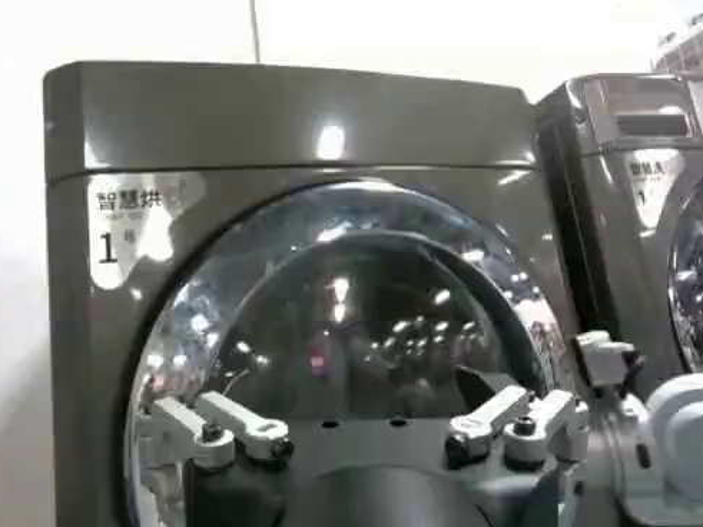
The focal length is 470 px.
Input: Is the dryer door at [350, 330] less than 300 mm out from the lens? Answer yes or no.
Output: no
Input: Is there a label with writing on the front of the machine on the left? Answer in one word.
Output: Yes
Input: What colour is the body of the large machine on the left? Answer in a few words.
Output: Dark grey
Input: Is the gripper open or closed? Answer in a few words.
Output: It is open
